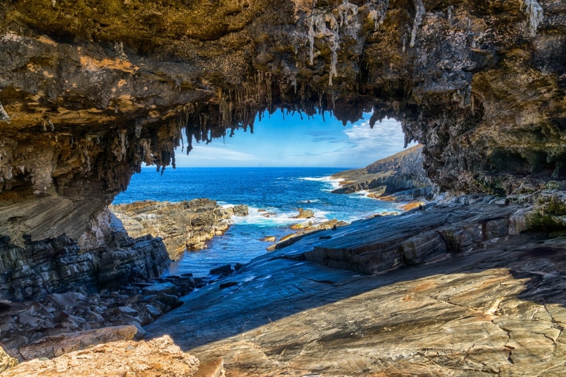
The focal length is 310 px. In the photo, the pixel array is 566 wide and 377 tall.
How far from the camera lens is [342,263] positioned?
12.0 meters

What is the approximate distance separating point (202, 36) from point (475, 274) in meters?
10.8

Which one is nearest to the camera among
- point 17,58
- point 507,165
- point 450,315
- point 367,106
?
point 450,315

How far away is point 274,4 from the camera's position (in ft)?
30.8

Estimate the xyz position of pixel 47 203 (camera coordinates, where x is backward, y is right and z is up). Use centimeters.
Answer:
(-1521, -1148, -76)

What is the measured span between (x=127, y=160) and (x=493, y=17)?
16.9 meters

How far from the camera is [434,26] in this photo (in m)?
10.3

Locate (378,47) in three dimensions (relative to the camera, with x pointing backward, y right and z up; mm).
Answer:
(-11148, 3431, 5062)

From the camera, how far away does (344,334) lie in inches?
284

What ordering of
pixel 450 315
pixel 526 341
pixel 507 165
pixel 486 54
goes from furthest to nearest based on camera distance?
pixel 507 165
pixel 486 54
pixel 450 315
pixel 526 341

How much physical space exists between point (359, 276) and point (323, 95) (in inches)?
358

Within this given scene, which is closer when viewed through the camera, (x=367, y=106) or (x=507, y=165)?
(x=507, y=165)

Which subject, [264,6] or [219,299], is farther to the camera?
[219,299]

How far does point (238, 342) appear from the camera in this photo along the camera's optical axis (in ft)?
25.7

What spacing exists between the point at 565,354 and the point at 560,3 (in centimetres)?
963

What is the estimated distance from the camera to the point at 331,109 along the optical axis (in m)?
16.8

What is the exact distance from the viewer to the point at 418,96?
1203 cm

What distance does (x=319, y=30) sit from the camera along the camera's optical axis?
31.6 ft

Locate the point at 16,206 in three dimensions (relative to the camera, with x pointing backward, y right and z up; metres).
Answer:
(-14.30, -12.24, -0.84)

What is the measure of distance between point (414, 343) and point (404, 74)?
9.42 meters

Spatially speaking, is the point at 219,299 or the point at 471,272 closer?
the point at 471,272

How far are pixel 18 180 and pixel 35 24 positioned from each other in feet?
27.5

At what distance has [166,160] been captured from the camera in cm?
1577
